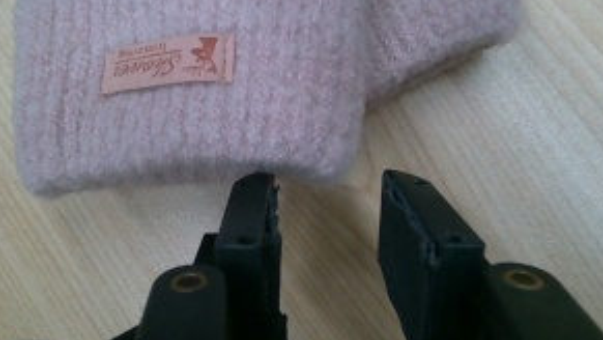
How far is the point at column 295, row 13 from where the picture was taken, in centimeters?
9.1
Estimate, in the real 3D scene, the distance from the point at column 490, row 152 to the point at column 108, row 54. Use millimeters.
96
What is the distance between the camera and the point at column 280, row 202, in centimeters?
12.2
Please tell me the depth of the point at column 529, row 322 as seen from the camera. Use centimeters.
5.9
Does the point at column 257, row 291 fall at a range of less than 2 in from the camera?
No.
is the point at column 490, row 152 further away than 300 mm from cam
No.
